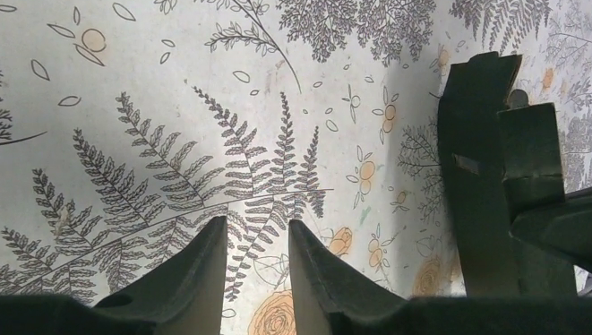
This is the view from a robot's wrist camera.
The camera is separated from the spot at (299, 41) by 17.7 centimeters.
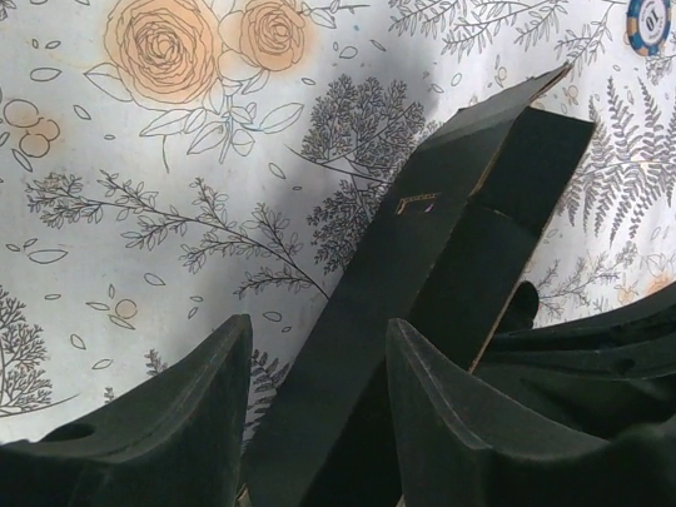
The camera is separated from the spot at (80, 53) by 16.9 centimeters.
